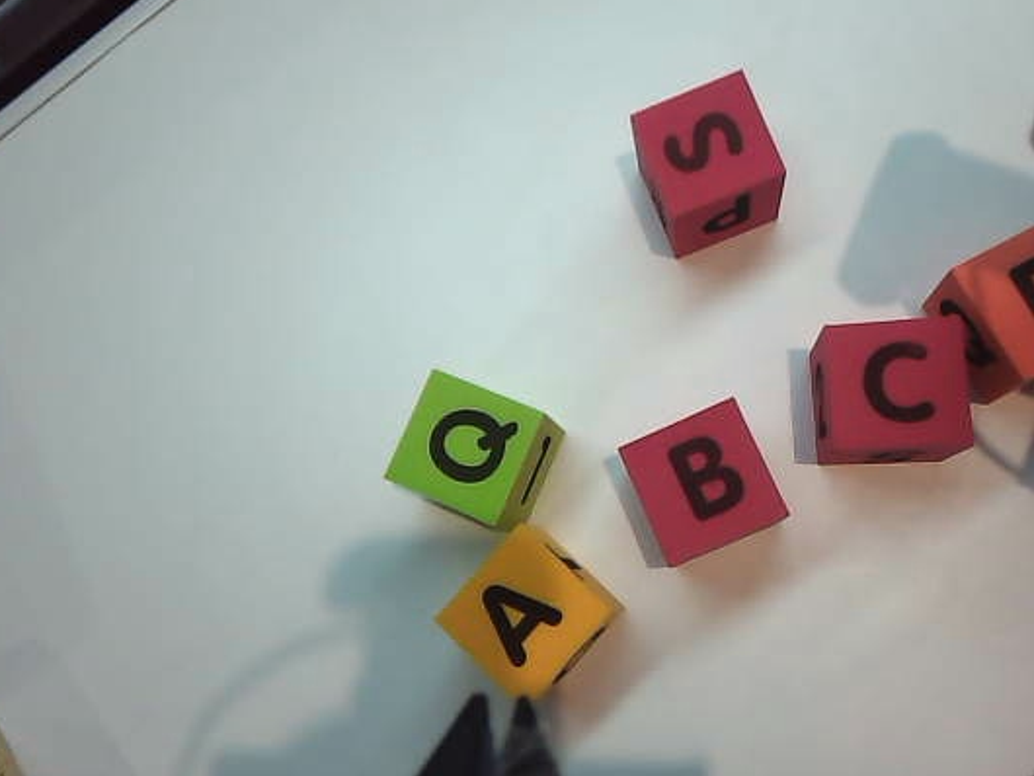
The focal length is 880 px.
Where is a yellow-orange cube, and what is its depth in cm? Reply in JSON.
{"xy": [531, 613], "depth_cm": 33.8}
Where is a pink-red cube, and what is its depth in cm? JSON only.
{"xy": [709, 492], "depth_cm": 33.8}
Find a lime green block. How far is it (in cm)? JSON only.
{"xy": [475, 451], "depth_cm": 35.5}
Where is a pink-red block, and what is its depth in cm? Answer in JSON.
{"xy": [709, 158], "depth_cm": 36.3}
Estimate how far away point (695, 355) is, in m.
0.40
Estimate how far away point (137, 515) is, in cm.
42.3
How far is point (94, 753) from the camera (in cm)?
40.4
